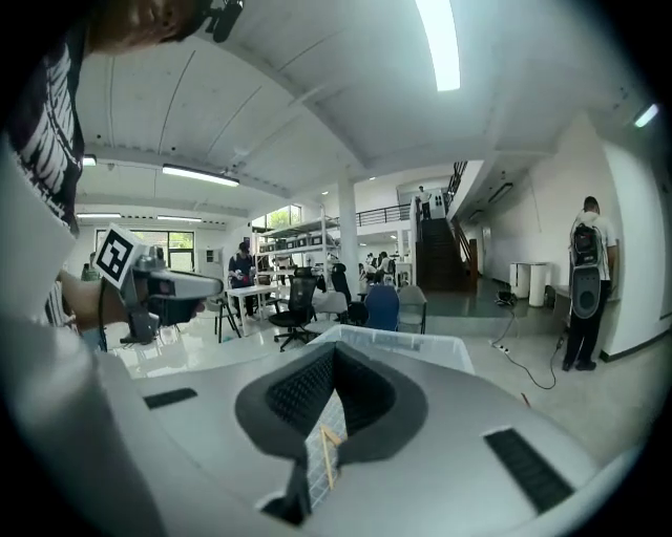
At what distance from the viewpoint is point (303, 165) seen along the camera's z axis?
2.447m

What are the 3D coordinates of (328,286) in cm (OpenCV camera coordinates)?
(-12.7, 31.3, 240.1)

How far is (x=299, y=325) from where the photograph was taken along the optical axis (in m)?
1.894

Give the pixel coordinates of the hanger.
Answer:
(328,456)

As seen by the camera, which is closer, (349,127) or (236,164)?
(349,127)

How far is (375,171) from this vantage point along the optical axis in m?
2.373

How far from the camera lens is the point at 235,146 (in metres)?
1.676

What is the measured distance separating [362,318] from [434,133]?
2.789 metres

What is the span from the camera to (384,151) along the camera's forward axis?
6.937 ft

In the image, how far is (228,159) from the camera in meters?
1.925

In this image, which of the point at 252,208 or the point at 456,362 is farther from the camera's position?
the point at 252,208

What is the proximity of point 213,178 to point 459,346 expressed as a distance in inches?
117.99

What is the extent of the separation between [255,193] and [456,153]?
3.975m

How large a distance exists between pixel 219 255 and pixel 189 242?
1205mm

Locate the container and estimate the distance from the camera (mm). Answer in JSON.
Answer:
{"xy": [404, 339], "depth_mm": 469}

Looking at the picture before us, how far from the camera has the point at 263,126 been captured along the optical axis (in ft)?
4.728

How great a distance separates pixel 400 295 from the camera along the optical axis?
82.61 inches

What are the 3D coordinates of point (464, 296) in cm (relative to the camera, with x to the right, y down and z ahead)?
(274.2, 64.2, 282.9)

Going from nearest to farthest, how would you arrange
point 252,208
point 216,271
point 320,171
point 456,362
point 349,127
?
point 456,362 → point 349,127 → point 320,171 → point 252,208 → point 216,271
